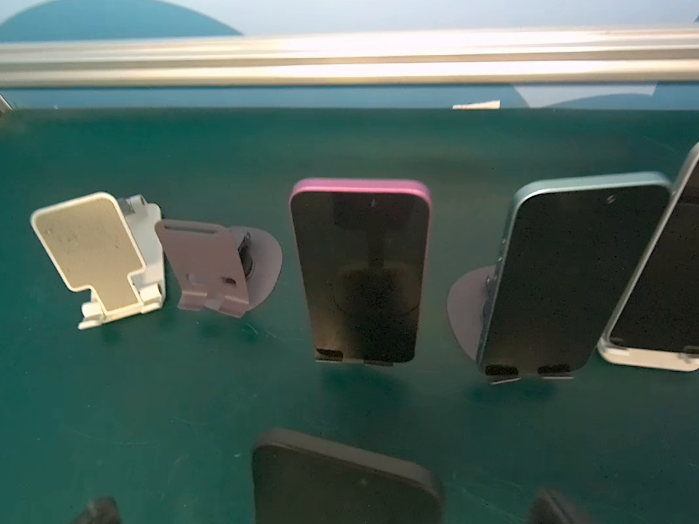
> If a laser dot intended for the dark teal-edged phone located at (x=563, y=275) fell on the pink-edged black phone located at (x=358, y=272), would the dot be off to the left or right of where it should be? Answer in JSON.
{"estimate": "left"}
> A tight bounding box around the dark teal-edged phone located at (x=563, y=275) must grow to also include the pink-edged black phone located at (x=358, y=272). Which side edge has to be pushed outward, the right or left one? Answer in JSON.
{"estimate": "left"}
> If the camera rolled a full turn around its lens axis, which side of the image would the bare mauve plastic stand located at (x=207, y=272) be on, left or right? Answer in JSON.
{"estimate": "left"}
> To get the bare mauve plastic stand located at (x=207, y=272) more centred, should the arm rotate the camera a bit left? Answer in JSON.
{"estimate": "yes"}
